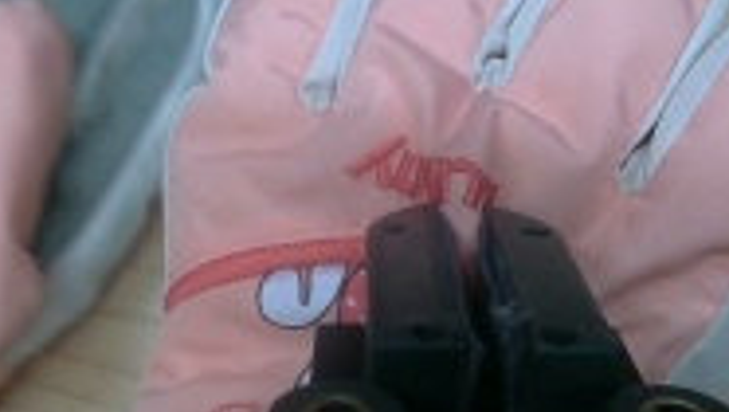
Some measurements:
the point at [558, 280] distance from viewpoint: 8.8 cm
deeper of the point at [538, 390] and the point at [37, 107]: the point at [37, 107]
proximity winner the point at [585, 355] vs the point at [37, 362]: the point at [585, 355]
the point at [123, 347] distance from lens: 21.1 cm
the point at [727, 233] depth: 11.8 cm
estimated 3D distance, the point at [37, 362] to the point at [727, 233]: 16.4 cm
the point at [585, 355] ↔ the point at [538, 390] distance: 0.5 cm
